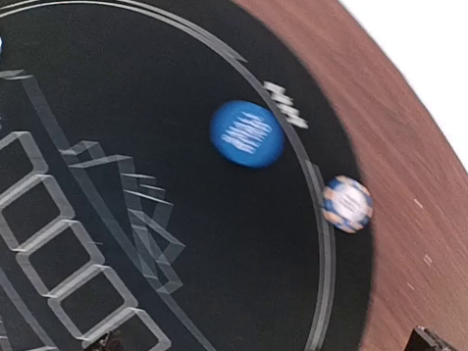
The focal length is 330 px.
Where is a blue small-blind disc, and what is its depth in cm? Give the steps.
Pixel: (245, 131)
Edges: (211, 122), (282, 145)
Span in the image = √((282 - 211)² + (145 - 122)²) = 75 px
Physical span ≈ 5.7 cm
Depth = focal length × physical span / span in the image = 330 × 5.7 / 75 = 25.1 cm
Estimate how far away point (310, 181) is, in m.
0.260
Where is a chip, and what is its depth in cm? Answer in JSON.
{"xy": [348, 207], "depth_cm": 26.2}
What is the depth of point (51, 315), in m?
0.172
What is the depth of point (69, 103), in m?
0.198
